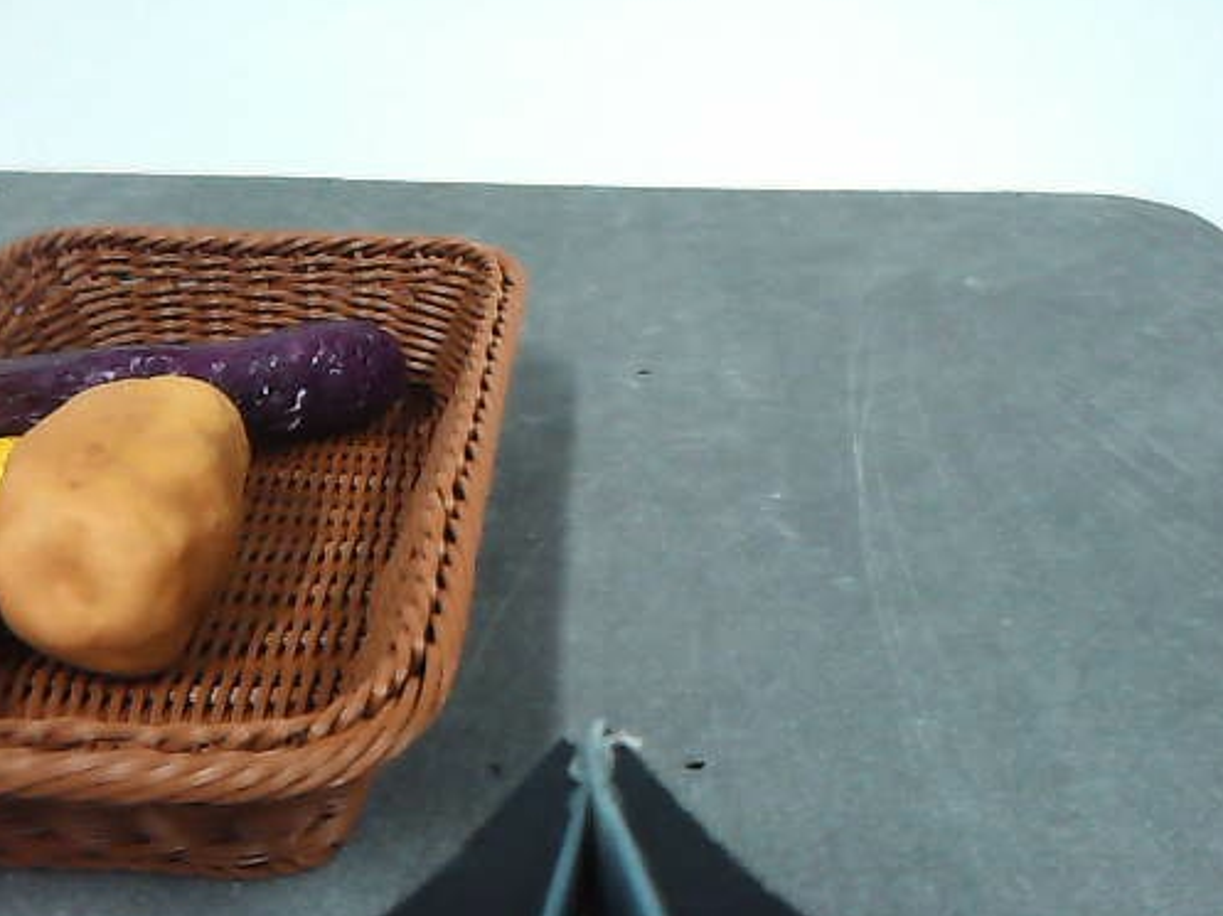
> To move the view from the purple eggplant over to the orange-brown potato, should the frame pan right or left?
left
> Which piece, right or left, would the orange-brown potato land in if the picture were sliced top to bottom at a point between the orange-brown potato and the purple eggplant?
left
